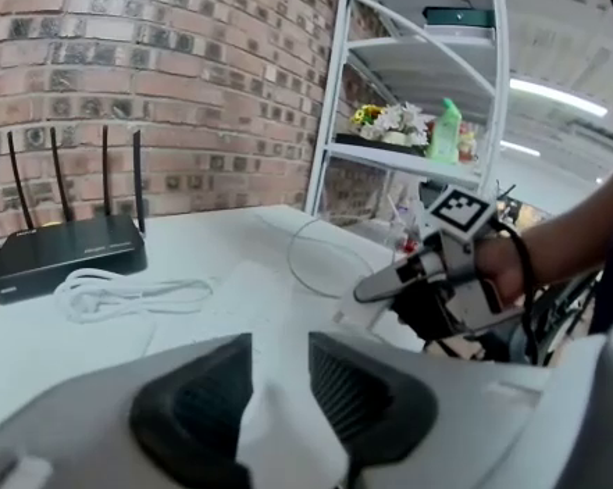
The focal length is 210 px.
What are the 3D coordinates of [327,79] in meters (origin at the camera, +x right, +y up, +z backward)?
(0.106, 0.651, -0.705)

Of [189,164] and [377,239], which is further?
[377,239]

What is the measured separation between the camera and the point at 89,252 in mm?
198

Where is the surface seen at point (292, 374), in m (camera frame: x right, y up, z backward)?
(-0.010, -0.130, -0.193)

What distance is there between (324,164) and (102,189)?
28.97 inches

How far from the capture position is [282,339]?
0.757 feet

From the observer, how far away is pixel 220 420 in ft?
0.262

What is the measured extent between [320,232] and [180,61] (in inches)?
22.67

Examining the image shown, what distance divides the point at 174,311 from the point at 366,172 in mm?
1267

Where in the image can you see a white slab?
(288, 442)

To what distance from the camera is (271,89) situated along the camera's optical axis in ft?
1.813

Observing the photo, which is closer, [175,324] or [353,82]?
[175,324]

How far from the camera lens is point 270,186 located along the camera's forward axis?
2.354ft

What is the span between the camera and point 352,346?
0.316ft

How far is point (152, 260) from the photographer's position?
0.297 metres

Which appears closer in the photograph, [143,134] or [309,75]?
[143,134]

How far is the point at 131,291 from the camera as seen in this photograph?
19.2 cm

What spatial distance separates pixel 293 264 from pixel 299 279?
0.167 ft
